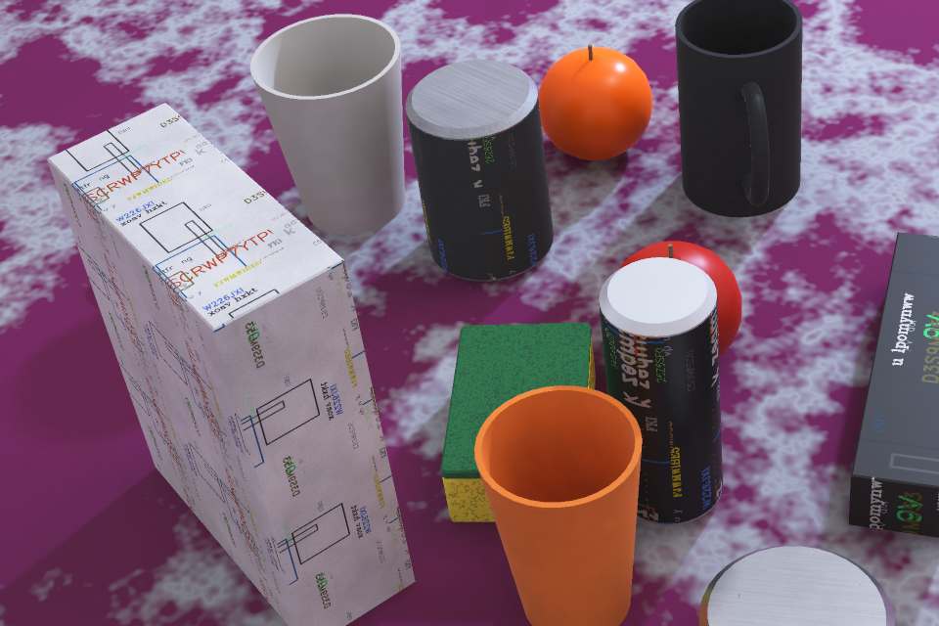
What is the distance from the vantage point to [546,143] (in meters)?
1.084

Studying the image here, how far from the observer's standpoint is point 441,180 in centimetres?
94.3

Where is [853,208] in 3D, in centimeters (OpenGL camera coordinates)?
(22.6, 6.1, -100.0)

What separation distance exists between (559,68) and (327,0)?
27.7 centimetres

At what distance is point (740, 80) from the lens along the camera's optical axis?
0.942m

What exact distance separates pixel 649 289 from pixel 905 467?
152 mm

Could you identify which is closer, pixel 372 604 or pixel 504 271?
pixel 372 604

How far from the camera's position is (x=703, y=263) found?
883mm

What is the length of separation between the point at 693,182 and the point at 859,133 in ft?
0.399

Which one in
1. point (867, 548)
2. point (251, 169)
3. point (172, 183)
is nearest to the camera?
point (172, 183)

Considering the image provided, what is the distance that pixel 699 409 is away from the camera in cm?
78.5

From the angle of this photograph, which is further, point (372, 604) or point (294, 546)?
point (372, 604)

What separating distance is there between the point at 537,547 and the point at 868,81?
19.29 inches

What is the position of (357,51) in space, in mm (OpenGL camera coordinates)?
(-68, 158, -1029)

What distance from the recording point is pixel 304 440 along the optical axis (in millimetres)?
732

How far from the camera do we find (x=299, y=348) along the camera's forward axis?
2.306 feet

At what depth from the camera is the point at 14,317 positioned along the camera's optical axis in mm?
1018
